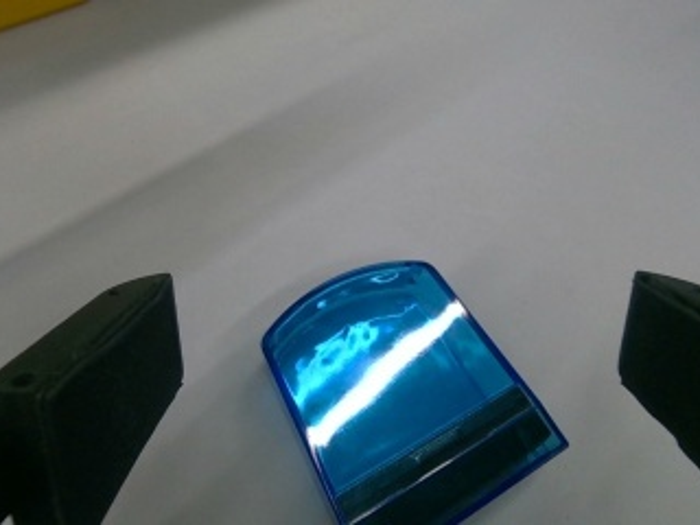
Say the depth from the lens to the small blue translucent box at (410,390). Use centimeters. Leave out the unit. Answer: 10.4
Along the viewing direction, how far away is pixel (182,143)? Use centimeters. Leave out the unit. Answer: 15.6
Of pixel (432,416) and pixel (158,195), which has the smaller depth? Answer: pixel (432,416)
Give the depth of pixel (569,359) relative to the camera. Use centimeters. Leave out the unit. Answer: 13.2
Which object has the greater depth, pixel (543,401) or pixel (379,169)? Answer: pixel (379,169)
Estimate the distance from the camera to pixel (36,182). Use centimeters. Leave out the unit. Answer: 14.4
